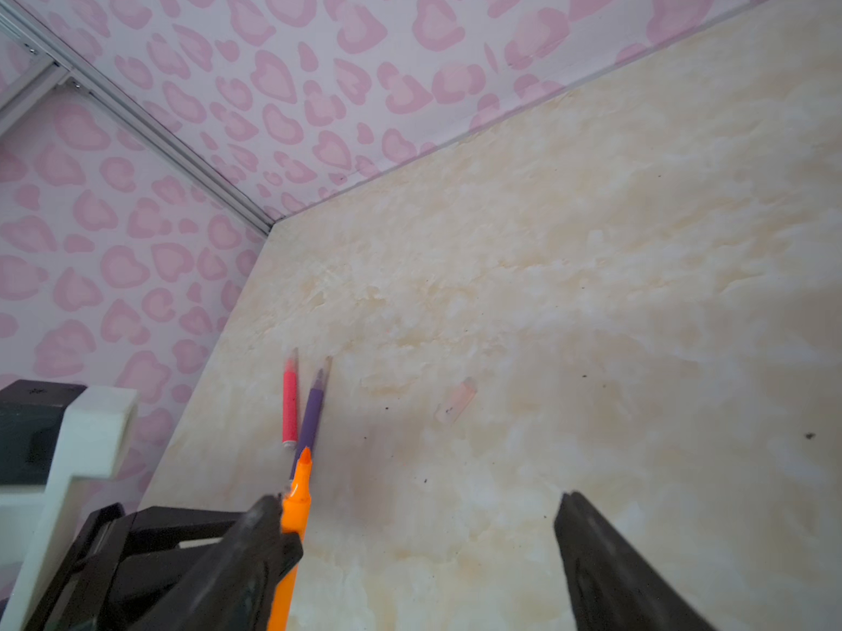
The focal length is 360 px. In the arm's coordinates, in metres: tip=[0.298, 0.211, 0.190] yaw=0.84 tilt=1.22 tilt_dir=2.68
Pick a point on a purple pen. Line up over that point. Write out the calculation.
Purple pen: pixel (313, 410)
Spot straight below the gripper: (596, 567)
Offset right in the picture ≈ -0.257 m
Offset up in the picture ≈ 0.149 m
Picture right, in the arm's axes = (cos(yaw), sin(yaw)) = (cos(0.84), sin(0.84)) = (0.667, 0.745)
Picture up, in the arm's axes = (-sin(yaw), cos(yaw)) = (-0.745, 0.667)
Move = offset right × picture right + offset up × picture up = -0.257 × (0.667, 0.745) + 0.149 × (-0.745, 0.667) = (-0.282, -0.092) m
Target = tip + move = (0.298, 0.211) + (-0.282, -0.092) = (0.016, 0.119) m
Length of the move = √((-0.282)² + (-0.092)²) = 0.297 m
Lined up to begin with (within 0.02 m)? 0.297 ≥ 0.02, so no
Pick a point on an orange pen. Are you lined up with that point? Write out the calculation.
Orange pen: pixel (298, 501)
Spot straight below the gripper: (596, 567)
Offset right in the picture ≈ -0.119 m
Offset up in the picture ≈ 0.026 m
Picture right, in the arm's axes = (cos(yaw), sin(yaw)) = (cos(0.84), sin(0.84)) = (0.667, 0.745)
Picture up, in the arm's axes = (-sin(yaw), cos(yaw)) = (-0.745, 0.667)
Move = offset right × picture right + offset up × picture up = -0.119 × (0.667, 0.745) + 0.026 × (-0.745, 0.667) = (-0.099, -0.071) m
Target = tip + move = (0.298, 0.211) + (-0.099, -0.071) = (0.199, 0.140) m
Length of the move = √((-0.099)² + (-0.071)²) = 0.122 m
Lined up (within 0.02 m)? 0.122 ≥ 0.02, so no
